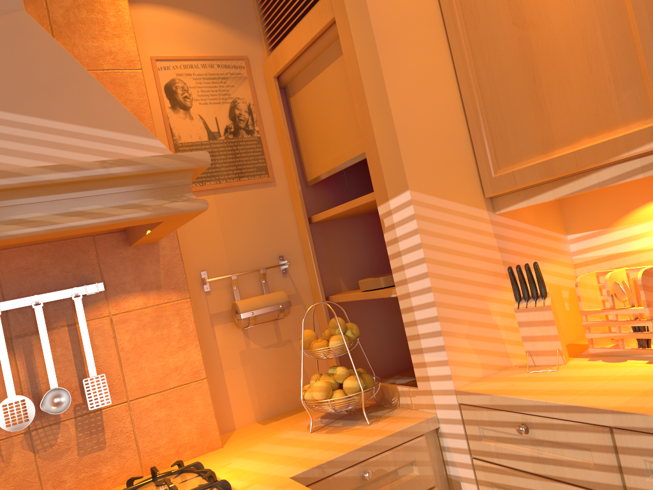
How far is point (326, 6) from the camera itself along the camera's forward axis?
5.73ft

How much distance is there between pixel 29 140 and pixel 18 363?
67 centimetres

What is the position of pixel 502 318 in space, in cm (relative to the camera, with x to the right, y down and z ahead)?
(52, 21, 166)

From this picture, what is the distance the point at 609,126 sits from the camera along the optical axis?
1.33 m

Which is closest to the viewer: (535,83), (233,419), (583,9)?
(583,9)

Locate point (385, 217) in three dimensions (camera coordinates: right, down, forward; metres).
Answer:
(0.17, -0.08, 1.67)

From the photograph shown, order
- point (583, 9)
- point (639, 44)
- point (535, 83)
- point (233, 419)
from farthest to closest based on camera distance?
point (233, 419), point (535, 83), point (583, 9), point (639, 44)

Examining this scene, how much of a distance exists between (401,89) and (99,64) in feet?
3.05

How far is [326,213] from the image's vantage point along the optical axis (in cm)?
204

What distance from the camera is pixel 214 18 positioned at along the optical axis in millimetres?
2116

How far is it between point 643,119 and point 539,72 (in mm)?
307

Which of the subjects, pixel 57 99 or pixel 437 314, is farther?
pixel 437 314

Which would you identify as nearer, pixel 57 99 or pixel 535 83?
pixel 57 99

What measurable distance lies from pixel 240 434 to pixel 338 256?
0.76 meters

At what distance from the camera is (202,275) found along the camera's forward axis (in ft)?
6.42

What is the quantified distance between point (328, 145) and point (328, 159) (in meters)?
0.05

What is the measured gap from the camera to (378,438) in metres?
1.52

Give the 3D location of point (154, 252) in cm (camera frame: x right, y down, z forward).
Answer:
(-53, 2, 174)

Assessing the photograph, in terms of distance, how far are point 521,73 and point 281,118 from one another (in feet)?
3.04

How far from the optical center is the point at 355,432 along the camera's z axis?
1621 mm

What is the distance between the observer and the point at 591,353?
1.58 m

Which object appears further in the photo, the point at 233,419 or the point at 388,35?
the point at 233,419

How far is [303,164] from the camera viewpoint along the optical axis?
85.6 inches
